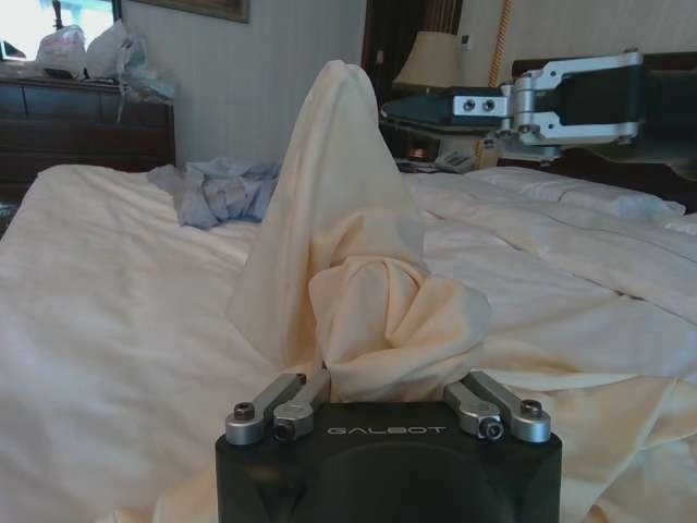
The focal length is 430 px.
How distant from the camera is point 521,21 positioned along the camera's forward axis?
2214 mm

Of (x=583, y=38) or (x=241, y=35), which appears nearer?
(x=583, y=38)

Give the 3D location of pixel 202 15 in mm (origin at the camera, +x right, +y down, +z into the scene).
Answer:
(-1033, -1742, 2955)

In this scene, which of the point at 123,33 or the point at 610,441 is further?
the point at 123,33

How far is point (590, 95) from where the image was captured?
0.686ft

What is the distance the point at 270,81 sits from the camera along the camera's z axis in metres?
3.33

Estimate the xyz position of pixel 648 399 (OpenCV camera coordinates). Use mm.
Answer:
(315, 140, 450)

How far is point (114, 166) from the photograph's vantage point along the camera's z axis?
8.550 feet

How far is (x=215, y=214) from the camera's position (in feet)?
3.11

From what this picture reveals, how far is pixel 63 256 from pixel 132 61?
7.452 feet

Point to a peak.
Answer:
[342,80]

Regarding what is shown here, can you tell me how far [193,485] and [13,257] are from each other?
22.72 inches

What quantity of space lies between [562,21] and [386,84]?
5.858 feet

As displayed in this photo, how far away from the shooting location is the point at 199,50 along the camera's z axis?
302.6 centimetres

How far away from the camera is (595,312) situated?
734 millimetres

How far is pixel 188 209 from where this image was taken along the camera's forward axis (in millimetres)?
925

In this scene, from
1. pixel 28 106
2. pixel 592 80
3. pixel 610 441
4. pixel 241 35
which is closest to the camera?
pixel 592 80

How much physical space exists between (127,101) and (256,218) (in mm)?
2030
